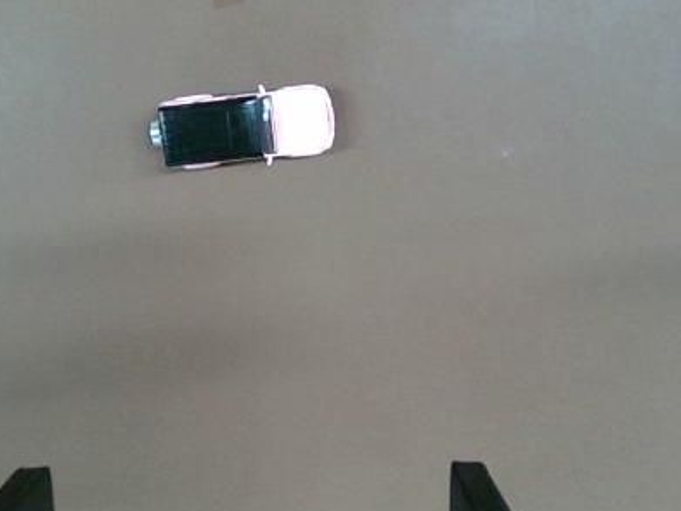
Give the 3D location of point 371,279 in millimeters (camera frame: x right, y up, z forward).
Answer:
(24, -19, 539)

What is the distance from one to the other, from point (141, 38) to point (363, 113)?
17.7cm

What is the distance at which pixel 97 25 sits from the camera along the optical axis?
1.595ft

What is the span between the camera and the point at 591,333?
21.81 inches

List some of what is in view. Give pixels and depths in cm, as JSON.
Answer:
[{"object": "jeep", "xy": [243, 127], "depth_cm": 47.3}]

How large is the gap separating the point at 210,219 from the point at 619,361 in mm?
349

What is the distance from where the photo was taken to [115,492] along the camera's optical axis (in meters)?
0.58

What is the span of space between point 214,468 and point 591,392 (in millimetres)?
321

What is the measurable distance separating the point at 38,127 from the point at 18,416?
247 millimetres

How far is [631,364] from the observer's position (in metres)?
0.56

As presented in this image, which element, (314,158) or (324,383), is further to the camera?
(324,383)

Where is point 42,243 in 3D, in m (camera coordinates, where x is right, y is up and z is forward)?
(-0.239, 0.010, 0.524)

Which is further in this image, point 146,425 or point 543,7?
point 146,425

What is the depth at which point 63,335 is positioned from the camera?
0.54 meters

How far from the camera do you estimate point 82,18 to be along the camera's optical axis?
1.590 ft

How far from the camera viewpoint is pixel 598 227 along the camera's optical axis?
0.53m

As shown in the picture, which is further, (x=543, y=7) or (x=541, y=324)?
(x=541, y=324)

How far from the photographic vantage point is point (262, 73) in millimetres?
500
